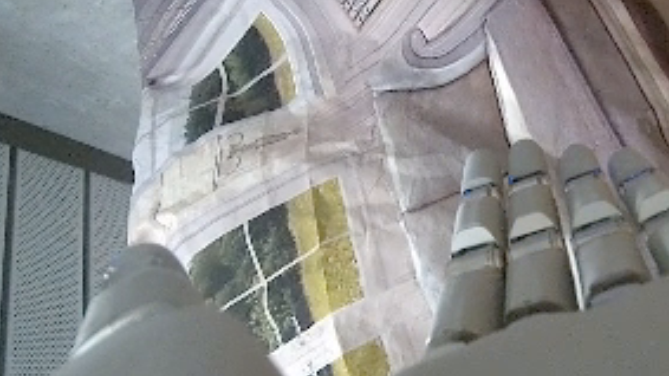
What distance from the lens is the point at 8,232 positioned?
1.58 m

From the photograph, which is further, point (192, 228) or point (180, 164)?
point (180, 164)

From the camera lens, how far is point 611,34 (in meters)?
0.55

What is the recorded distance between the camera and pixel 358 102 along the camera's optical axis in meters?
0.74

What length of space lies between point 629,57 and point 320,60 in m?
0.45

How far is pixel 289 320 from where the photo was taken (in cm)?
63.5

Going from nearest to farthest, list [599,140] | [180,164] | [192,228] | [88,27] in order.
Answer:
[599,140], [192,228], [180,164], [88,27]

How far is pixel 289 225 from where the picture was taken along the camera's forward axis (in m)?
0.67

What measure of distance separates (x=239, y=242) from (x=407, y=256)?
22.4 centimetres

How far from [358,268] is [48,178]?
1.35m

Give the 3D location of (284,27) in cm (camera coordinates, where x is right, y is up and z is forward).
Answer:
(-6.7, 22.9, 86.8)

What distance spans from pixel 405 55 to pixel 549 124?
0.24 metres

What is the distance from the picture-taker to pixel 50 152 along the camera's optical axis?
174.3cm

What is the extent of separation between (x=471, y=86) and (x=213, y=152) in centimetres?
37.0

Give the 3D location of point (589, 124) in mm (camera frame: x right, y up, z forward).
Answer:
(285, 67, 543)

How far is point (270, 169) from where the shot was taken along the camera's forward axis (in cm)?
72.2

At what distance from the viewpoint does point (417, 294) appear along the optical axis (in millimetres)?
565

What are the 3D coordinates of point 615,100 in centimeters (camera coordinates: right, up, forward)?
(30.9, 9.0, 52.7)

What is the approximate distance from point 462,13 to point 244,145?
0.34 metres

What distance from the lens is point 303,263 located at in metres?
0.64

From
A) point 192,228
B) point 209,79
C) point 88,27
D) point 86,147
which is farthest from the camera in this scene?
point 86,147

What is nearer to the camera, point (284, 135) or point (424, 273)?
point (424, 273)

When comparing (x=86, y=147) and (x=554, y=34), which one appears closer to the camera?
(x=554, y=34)
